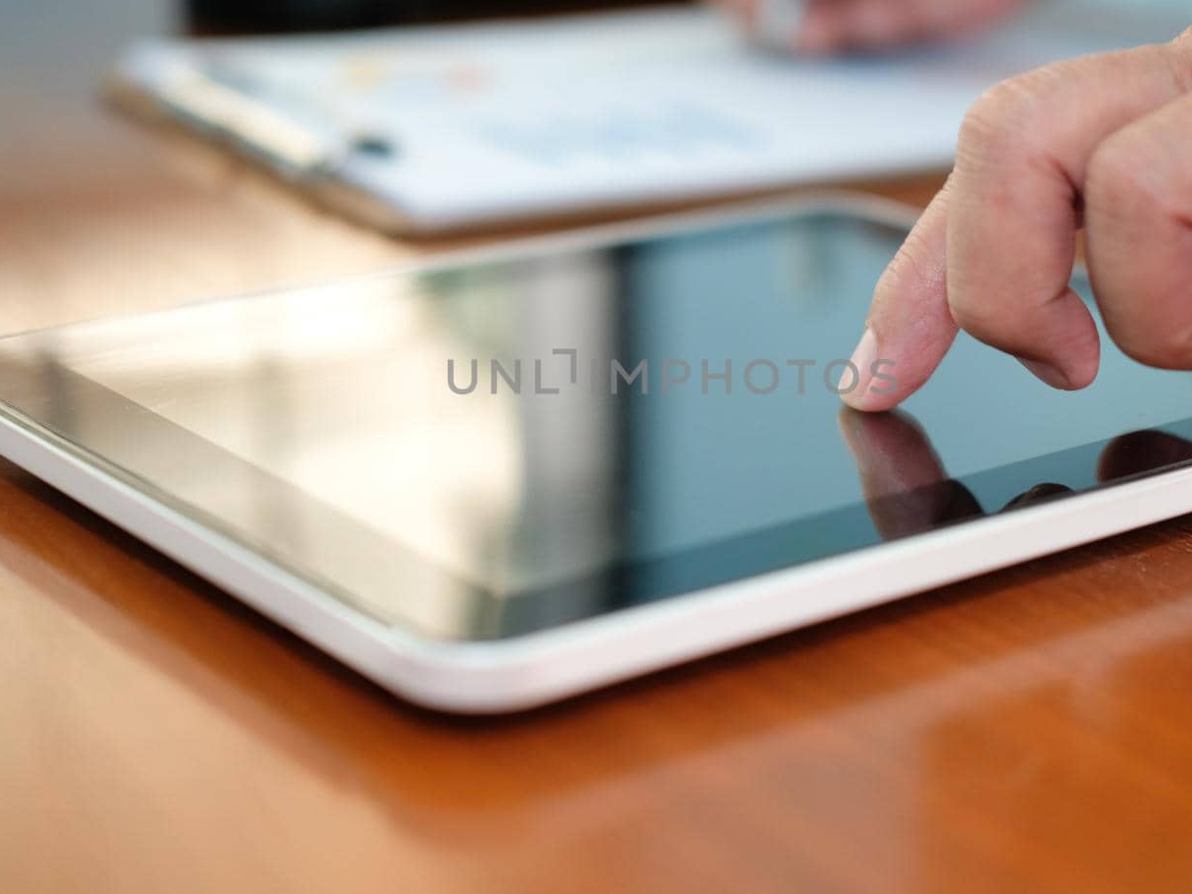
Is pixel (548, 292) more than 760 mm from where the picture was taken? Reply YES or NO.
NO

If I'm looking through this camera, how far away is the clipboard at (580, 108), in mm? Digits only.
675

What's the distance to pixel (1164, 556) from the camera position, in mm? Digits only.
373

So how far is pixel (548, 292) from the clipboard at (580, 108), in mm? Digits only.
222

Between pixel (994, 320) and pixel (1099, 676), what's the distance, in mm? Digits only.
63

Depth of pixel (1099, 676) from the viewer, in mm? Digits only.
342

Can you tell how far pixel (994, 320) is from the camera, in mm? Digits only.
379

